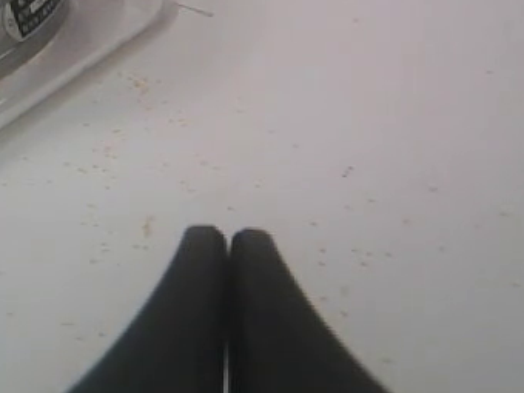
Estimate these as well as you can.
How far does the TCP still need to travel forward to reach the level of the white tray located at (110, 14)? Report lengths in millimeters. 387 millimeters
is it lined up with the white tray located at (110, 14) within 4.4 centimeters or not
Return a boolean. False
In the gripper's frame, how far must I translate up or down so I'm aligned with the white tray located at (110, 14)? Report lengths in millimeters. 58 millimeters down
